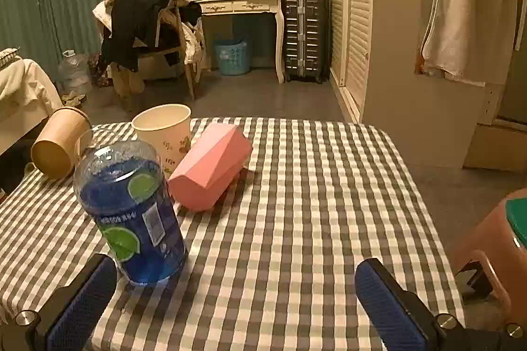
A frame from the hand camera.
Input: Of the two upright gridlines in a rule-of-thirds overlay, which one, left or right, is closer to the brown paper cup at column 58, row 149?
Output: left
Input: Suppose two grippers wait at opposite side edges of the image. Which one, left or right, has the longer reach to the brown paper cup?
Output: right
